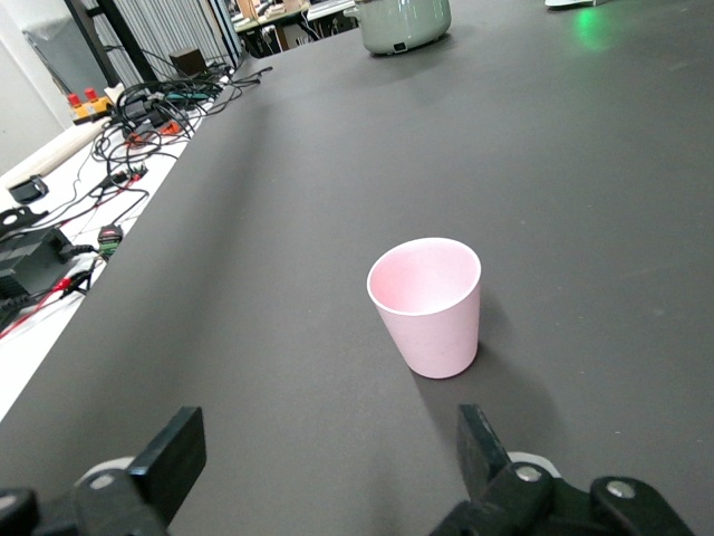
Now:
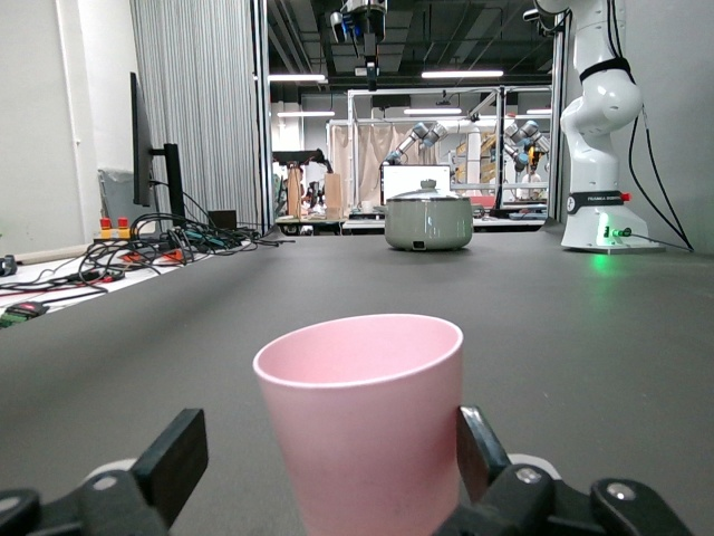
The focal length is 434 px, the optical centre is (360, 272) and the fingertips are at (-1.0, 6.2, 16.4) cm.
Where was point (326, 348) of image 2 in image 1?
[388, 279]
